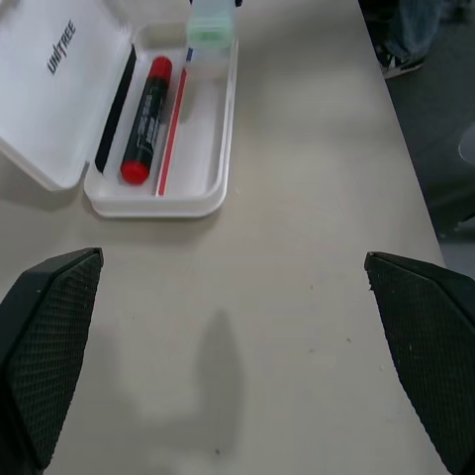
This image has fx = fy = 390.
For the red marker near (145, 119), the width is 1.6 centimetres.
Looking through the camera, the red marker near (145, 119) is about 25.6 centimetres away.
